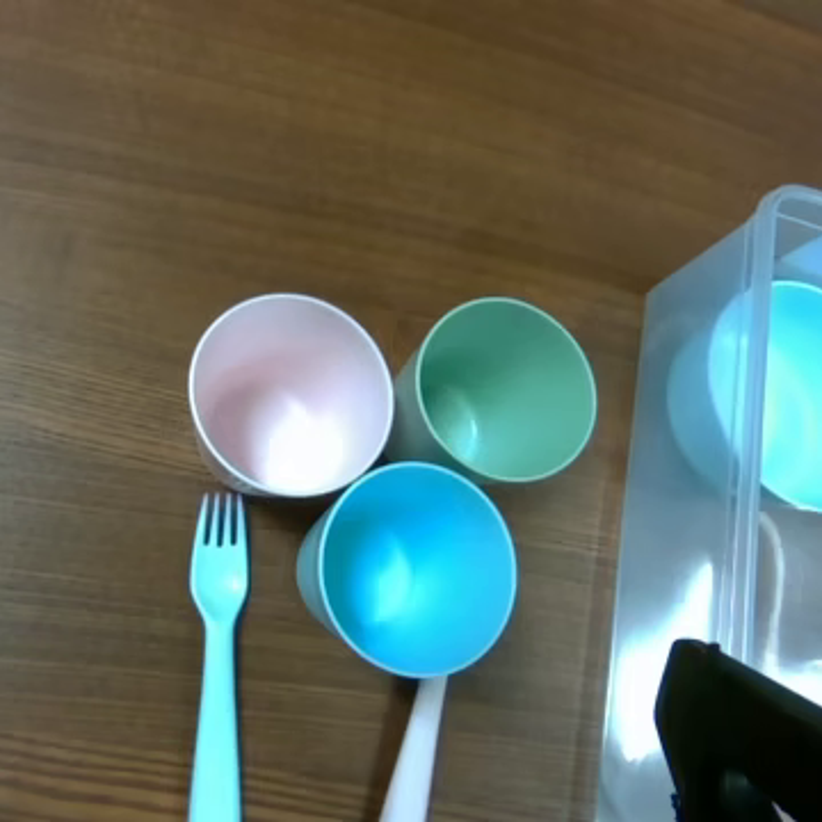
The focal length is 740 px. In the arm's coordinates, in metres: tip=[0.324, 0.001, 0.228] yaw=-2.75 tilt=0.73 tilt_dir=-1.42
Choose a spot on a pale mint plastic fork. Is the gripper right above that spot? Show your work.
Pale mint plastic fork: pixel (222, 560)
Going straight down, the gripper lands at: (186, 622)
Gap right in the picture ≈ 0.014 m
Gap up in the picture ≈ 0.028 m
Picture right, in the arm's axes = (cos(yaw), sin(yaw)) = (cos(-2.75), sin(-2.75)) = (-0.924, -0.382)
Picture up, in the arm's axes = (-sin(yaw), cos(yaw)) = (0.382, -0.924)
Move = gap right * picture right + gap up * picture up = 0.014 * (-0.924, -0.382) + 0.028 * (0.382, -0.924) = (-0.002, -0.031) m
Goal = tip + move = (0.324, 0.001) + (-0.002, -0.031) = (0.322, -0.030) m
Distance to move = sqrt((-0.002)^2 + (-0.031)^2) = 0.031 m
Lined up (within 0.02 m)? 0.031 >= 0.02, so no
